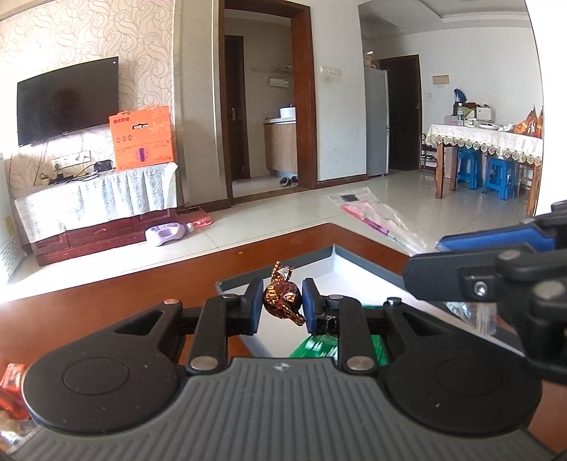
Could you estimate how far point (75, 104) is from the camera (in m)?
1.393

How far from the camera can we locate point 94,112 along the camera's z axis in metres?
1.507

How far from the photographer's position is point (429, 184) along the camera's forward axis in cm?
305.0

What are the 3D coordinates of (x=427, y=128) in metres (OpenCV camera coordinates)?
(2.515, -1.627, 3.928)

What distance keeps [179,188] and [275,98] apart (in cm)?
237.8

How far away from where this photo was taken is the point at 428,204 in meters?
2.266

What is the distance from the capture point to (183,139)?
200.0 cm

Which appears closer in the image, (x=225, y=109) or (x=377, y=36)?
(x=225, y=109)

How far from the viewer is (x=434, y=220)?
1.854 m

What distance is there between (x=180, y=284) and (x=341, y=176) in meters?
2.917

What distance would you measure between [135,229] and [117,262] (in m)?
0.327

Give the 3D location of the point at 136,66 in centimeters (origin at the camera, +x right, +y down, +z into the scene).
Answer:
(-119.0, -125.9, 162.7)

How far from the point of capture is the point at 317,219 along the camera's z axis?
196.2 centimetres

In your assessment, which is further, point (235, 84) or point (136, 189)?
point (235, 84)

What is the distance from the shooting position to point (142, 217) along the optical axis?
64.03 inches

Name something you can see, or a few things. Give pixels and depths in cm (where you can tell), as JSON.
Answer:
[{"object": "red snack packet", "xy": [12, 387]}, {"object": "brown foil-wrapped candy", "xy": [282, 298]}, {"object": "brown wooden table", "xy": [106, 301], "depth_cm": 29.7}, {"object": "clear packet", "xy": [383, 219]}, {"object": "open grey box", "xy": [367, 269], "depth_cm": 28.8}]

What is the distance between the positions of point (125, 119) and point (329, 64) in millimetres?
2229
